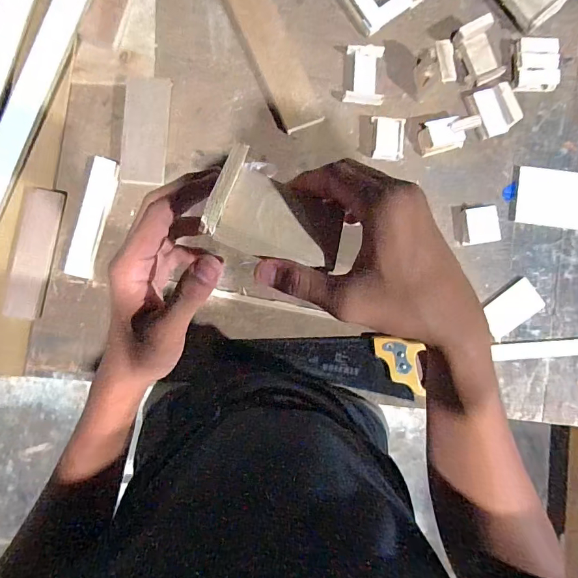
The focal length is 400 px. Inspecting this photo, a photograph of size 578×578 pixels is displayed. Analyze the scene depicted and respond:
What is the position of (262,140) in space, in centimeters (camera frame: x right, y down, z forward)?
(-4.8, -25.9, 68.8)

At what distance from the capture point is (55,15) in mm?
615

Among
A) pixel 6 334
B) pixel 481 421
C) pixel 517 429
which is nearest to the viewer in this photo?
pixel 481 421

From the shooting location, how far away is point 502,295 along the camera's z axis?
70.8 cm

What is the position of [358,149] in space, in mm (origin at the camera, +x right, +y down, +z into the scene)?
(120, -246, 705)

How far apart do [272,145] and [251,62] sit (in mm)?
145

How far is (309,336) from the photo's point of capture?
69.1 cm

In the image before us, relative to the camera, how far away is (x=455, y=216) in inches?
28.05

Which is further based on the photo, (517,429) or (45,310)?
(517,429)

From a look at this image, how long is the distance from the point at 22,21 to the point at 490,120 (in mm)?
798

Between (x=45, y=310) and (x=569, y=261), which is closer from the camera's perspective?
(x=45, y=310)

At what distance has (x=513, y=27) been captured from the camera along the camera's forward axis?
2.369 ft

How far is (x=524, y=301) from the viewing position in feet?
2.335

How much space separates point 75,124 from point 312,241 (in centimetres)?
59.9

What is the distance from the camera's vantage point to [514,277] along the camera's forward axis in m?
0.713

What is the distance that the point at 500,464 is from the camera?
0.288 m

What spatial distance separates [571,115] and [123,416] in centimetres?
86.3

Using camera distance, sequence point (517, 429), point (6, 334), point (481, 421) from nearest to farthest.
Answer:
point (481, 421), point (6, 334), point (517, 429)

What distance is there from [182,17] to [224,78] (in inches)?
5.02

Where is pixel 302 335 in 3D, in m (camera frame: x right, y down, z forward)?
(0.022, 0.081, 0.692)

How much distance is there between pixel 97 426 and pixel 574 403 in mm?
777

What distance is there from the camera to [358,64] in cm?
69.2

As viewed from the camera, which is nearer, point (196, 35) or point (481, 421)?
point (481, 421)
